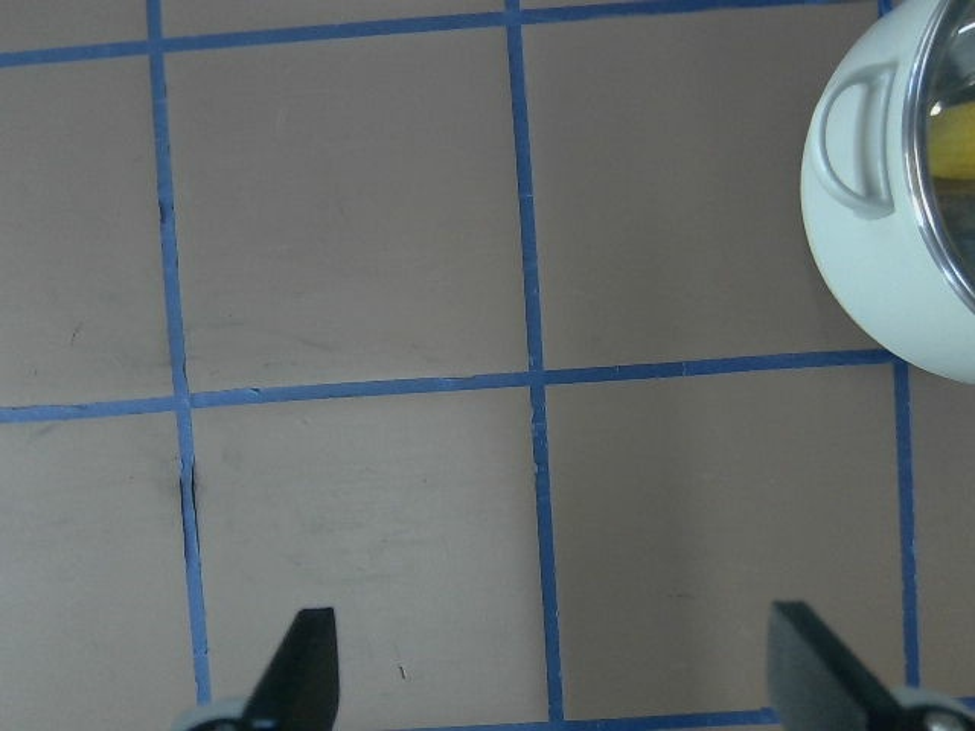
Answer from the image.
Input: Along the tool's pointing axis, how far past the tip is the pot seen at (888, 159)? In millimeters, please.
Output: about 192 mm
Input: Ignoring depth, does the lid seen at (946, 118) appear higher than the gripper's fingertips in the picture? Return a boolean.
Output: true
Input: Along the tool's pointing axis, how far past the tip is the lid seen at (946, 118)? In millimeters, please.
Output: about 239 mm
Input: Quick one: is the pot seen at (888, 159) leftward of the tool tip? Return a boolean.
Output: false
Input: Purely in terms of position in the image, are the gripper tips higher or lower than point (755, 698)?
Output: higher
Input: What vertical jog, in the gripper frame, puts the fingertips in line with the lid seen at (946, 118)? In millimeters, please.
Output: up: 169 mm
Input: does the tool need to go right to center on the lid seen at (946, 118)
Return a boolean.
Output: true
